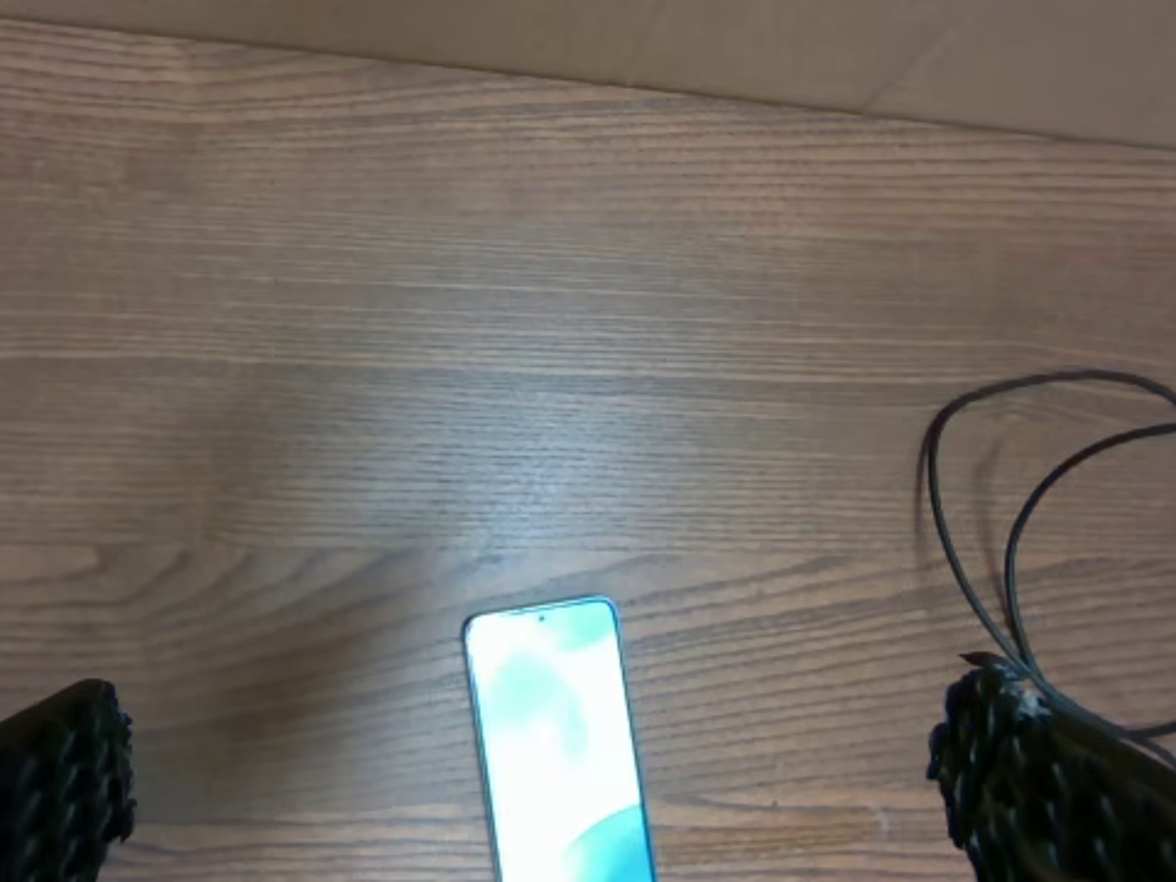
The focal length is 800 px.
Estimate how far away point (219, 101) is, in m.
0.400
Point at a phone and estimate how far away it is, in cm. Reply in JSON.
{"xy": [545, 657], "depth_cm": 38.6}
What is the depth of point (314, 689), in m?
0.374
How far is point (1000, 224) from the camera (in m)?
0.474
